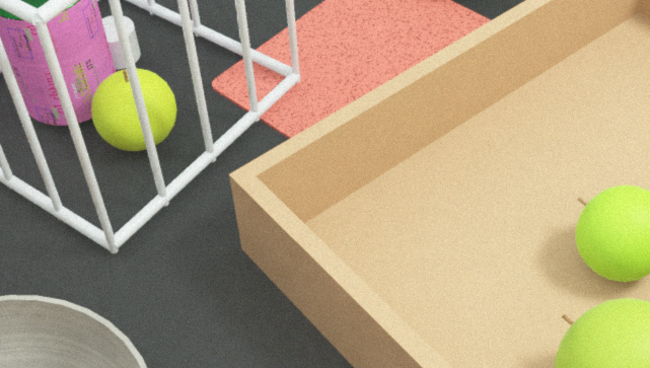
(1) How far away from the viewer does the can near <66, 31> sit?
Solution: around 69.2 centimetres
(2) Which one is more in the foreground, the surface at <148, 60> or the surface at <147, 95>?
Solution: the surface at <147, 95>
(3) Give me the range from the camera to the surface at <535, 129>.
Solution: around 73.2 centimetres
(4) distance camera the surface at <464, 112>
Solution: around 73.2 centimetres
(5) I'd like the distance from the camera to the surface at <405, 284>.
Solution: around 64.6 centimetres
(6) depth from camera for the surface at <120, 90>
Solution: around 69.9 centimetres
(7) The surface at <555, 114> — depth?
Solution: around 74.2 centimetres
(8) Roughly how far is the can near <66, 31> from the surface at <120, 90> in the actual scene?
Solution: around 5.4 centimetres
